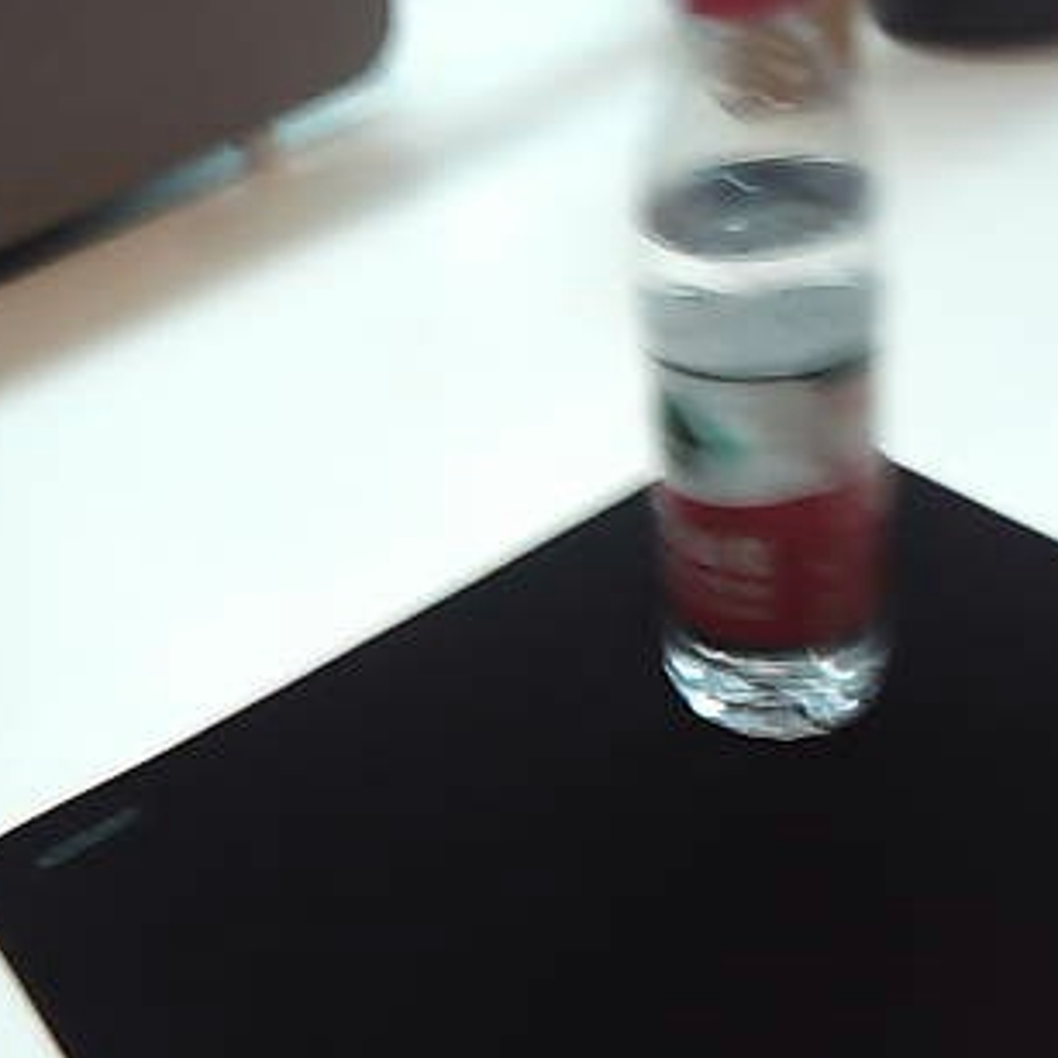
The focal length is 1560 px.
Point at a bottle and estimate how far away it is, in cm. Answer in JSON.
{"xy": [759, 304], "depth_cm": 39.0}
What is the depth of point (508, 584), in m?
0.559
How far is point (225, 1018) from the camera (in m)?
0.435
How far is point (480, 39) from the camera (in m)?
0.963
